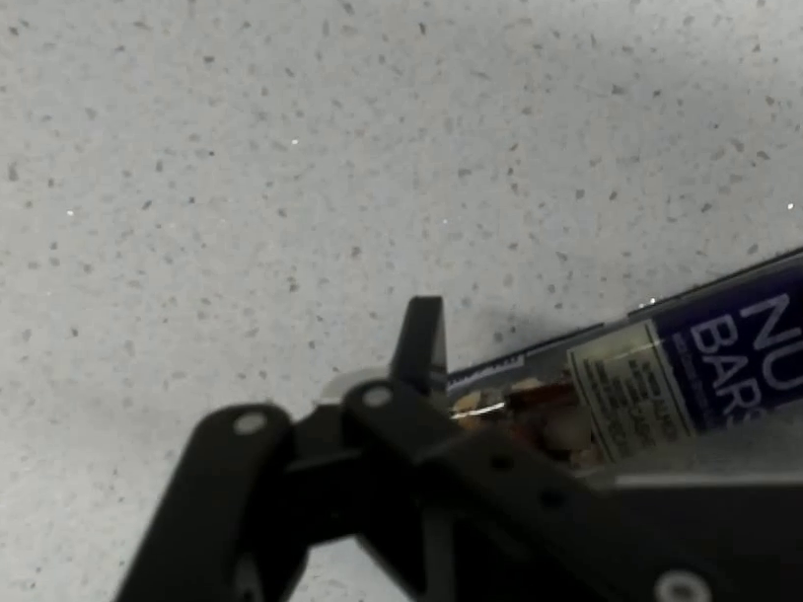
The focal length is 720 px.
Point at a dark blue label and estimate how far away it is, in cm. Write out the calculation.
Location: (739, 338)
Endpoints: (731, 287), (772, 409)
Apparent size = √((772 − 731)² + (409 − 287)²) = 129 px
Physical size ≈ 3.1 cm
Depth = focal length × physical size / apparent size = 720 × 3.1 / 129 = 17.3 cm
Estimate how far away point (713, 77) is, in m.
0.178
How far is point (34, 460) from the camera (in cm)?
21.6
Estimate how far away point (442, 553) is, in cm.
9.5
